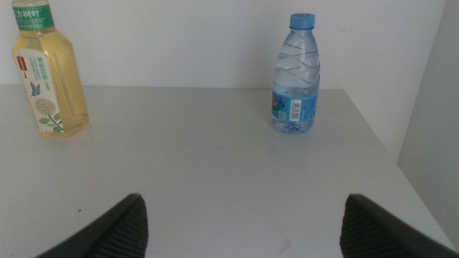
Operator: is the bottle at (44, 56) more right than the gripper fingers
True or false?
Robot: false
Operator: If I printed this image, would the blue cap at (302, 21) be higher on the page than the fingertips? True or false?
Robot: true
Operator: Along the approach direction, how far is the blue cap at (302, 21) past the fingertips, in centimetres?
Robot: about 33.7 cm
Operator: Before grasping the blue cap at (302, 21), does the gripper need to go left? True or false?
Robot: false
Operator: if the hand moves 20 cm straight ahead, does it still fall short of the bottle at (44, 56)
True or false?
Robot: true
